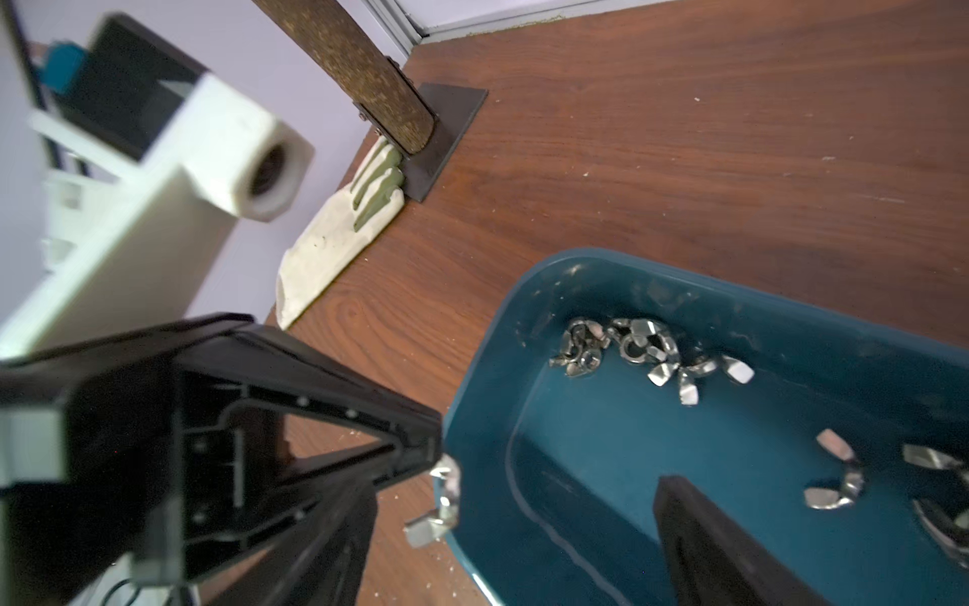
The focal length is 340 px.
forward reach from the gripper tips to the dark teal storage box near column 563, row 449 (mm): 95
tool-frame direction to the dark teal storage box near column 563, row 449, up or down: down
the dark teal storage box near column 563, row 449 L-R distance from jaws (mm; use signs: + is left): -40
